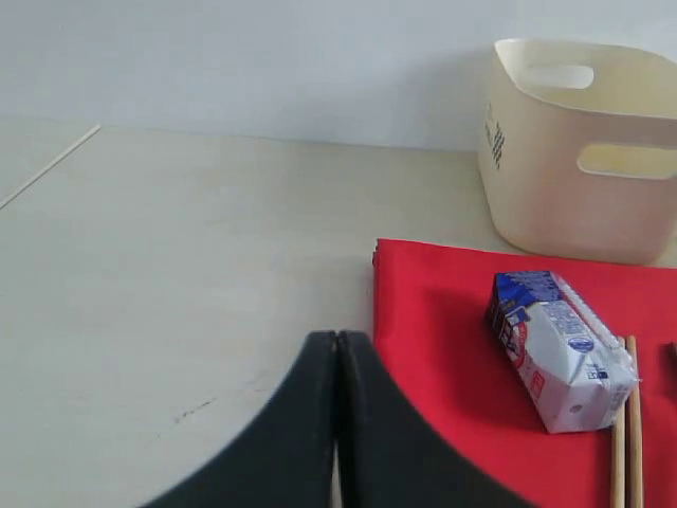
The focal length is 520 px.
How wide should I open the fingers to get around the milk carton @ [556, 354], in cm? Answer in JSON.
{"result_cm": 6.1}

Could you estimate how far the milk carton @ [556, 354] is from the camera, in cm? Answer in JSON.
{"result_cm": 31.2}

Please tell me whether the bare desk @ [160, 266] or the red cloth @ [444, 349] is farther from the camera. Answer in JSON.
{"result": "bare desk"}

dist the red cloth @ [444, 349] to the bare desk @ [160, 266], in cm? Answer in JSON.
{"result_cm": 25.0}

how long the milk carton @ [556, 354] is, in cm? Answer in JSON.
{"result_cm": 11.0}

